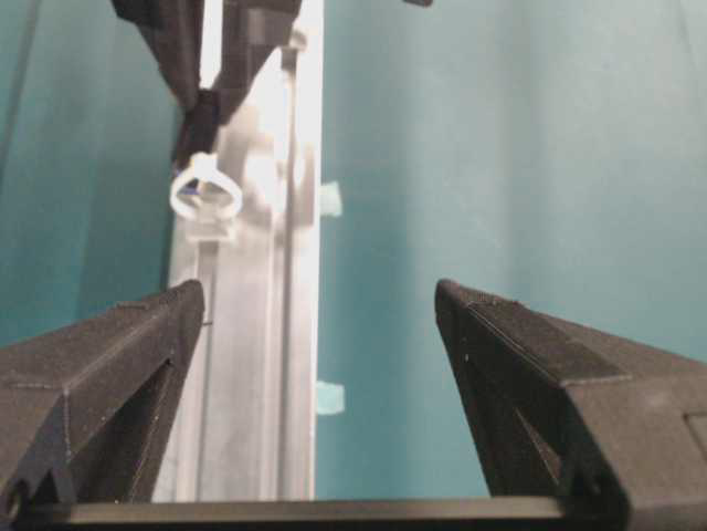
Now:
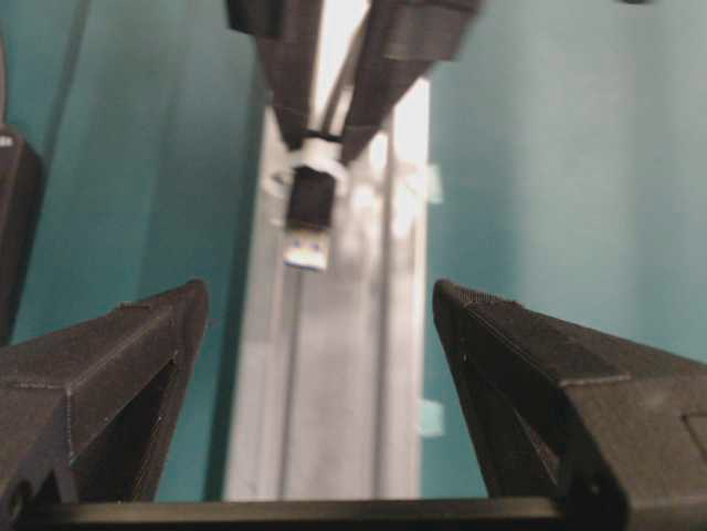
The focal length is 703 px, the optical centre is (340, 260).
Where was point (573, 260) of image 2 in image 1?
[456, 257]
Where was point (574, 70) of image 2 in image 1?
[457, 93]
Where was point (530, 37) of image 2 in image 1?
[418, 65]
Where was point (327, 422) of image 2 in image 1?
[238, 403]
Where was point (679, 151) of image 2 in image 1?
[548, 159]
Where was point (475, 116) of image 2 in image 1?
[370, 137]
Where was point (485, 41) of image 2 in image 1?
[378, 71]
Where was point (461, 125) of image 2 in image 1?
[357, 145]
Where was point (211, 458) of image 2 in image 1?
hidden
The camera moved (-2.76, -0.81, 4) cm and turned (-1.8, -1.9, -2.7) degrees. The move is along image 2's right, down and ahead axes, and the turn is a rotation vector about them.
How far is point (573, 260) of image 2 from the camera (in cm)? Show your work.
Match in image 1: (456, 257)
Lens distortion: small
Without the rotation = (456, 257) rotated by (1.8, 1.9, 2.7) degrees = (481, 241)
Disparity in x = 481 - 573 = -92 px
Pixels from centre = 481 - 340 = 141 px
Depth = (focal length · move right - pixels from centre · move ahead) / disparity = (703 · (-2.76) - 141 · 4) / (-92) = (-1940.28 - 564) / (-92) = -2504.28 / (-92) = 27.2 cm
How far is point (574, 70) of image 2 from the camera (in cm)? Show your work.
Match in image 1: (457, 93)
Lens distortion: small
Without the rotation = (457, 93) rotated by (1.8, 1.9, 2.7) degrees = (491, 75)
Disparity in x = 491 - 574 = -83 px
Pixels from centre = 491 - 340 = 151 px
Depth = (focal length · move right - pixels from centre · move ahead) / disparity = (703 · (-2.76) - 151 · 4) / (-83) = (-1940.28 - 604) / (-83) = -2544.28 / (-83) = 30.7 cm
